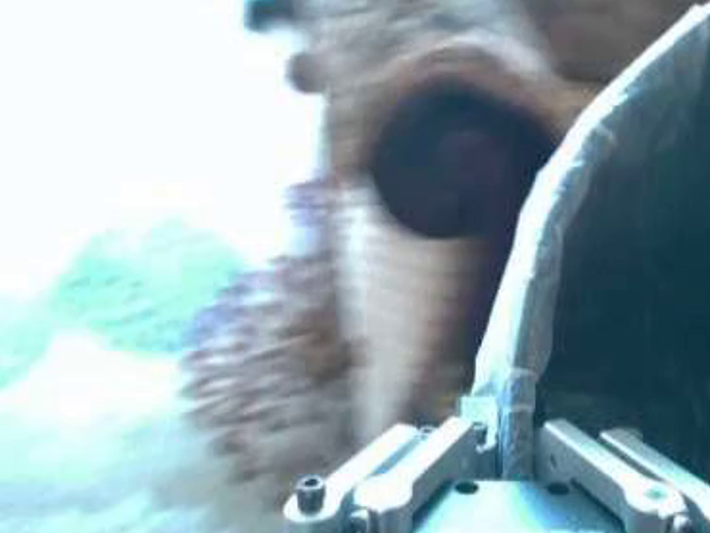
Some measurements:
1. Please report how much more distance separates the camera from the spot at <551, 231> than from the spot at <672, 512>.
A: 2 inches
B: 8 inches
C: 4 inches
A: 2 inches
2. So is the spot at <492, 509> further from the camera than 2.7 inches, would you say?
A: Yes
B: No
A: Yes
3. Determine whether the spot at <630, 480> or the spot at <522, 290> is closer to the camera.
A: the spot at <630, 480>
B: the spot at <522, 290>
A: the spot at <630, 480>
